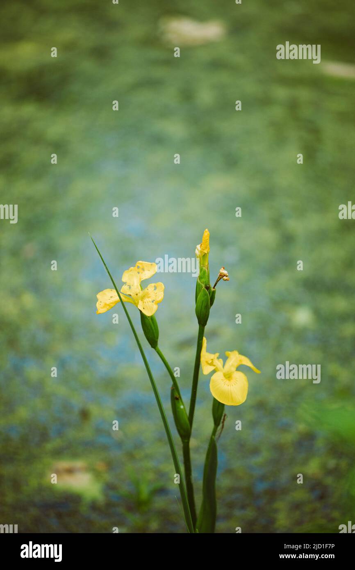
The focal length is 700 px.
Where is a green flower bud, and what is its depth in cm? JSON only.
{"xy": [180, 416], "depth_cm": 85.2}
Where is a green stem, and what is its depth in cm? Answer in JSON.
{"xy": [159, 405], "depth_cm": 82.3}
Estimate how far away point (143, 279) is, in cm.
87.6
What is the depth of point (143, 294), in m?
0.855
